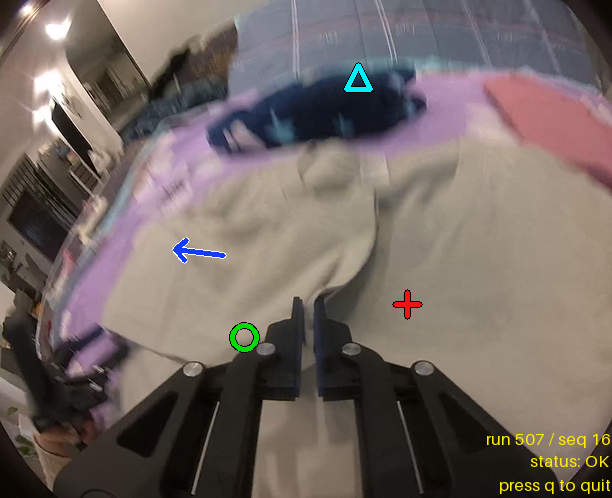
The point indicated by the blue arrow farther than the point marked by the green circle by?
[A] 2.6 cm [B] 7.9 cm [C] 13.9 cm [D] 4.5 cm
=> [B] 7.9 cm
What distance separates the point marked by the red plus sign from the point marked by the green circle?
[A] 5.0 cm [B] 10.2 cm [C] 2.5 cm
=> [B] 10.2 cm
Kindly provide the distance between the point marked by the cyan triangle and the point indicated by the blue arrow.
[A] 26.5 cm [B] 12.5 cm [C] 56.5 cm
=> [A] 26.5 cm
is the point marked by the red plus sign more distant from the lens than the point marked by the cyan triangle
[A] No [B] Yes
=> [A] No
